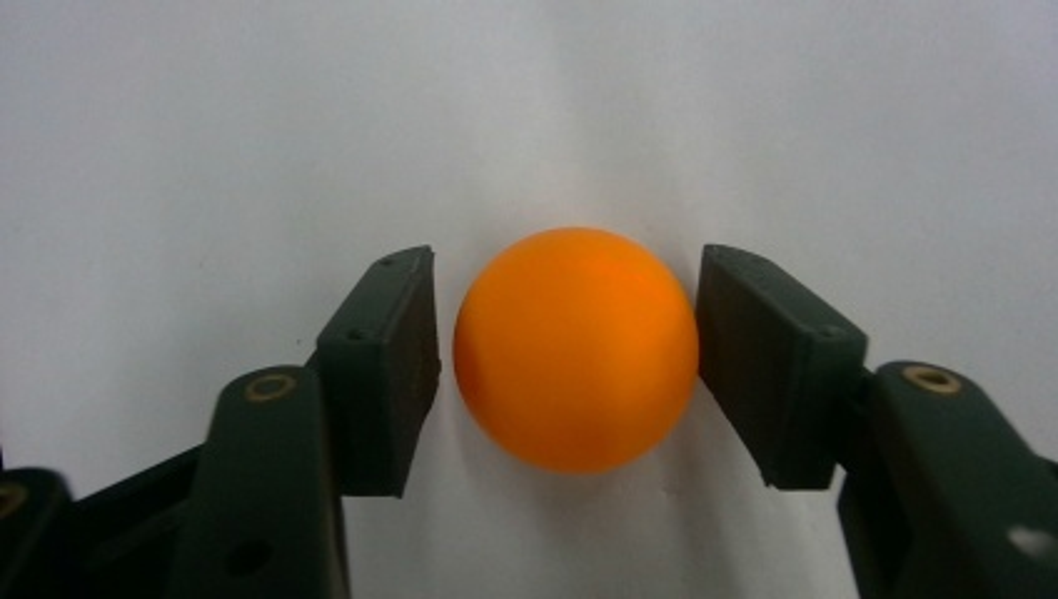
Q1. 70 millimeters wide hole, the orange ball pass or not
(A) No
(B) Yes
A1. B

